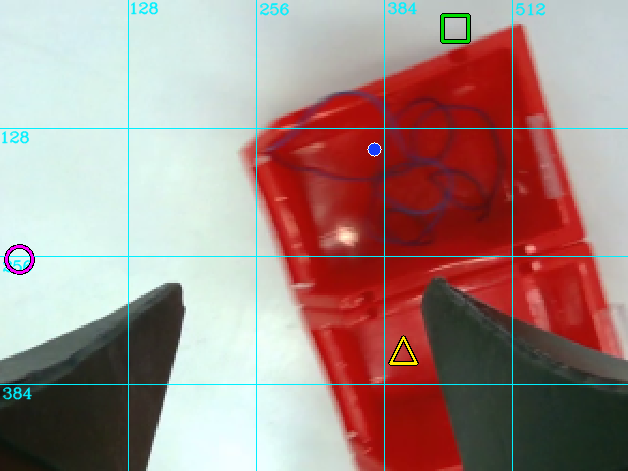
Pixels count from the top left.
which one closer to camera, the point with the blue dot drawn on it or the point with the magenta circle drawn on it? the point with the blue dot drawn on it
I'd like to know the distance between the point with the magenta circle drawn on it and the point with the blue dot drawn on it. 0.329 meters
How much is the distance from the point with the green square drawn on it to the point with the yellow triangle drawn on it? 0.237 meters
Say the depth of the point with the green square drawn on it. 0.296 meters
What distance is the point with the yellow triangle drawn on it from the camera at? 0.325 meters
